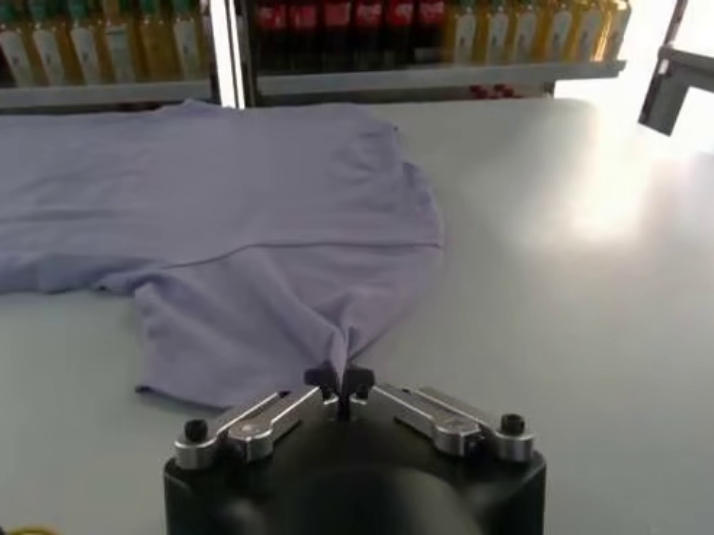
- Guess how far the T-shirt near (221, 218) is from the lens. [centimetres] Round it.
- approximately 36 centimetres
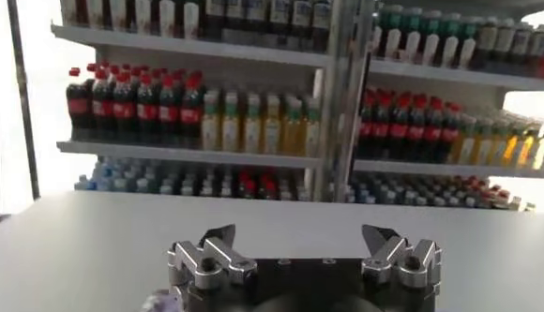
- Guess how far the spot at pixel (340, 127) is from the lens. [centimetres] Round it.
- approximately 100 centimetres
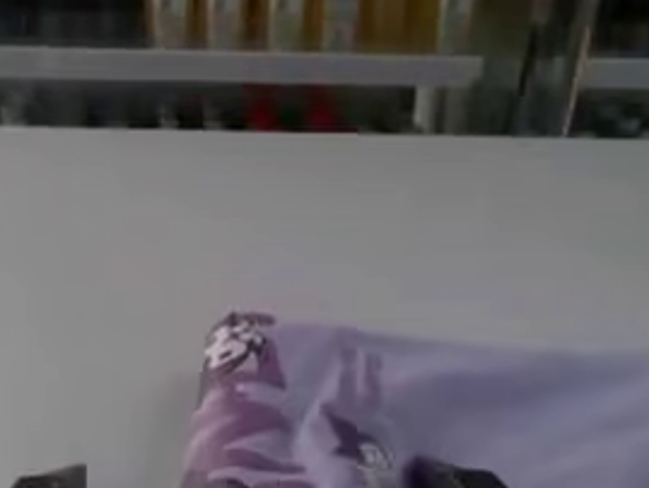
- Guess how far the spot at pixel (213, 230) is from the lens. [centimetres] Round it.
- approximately 40 centimetres
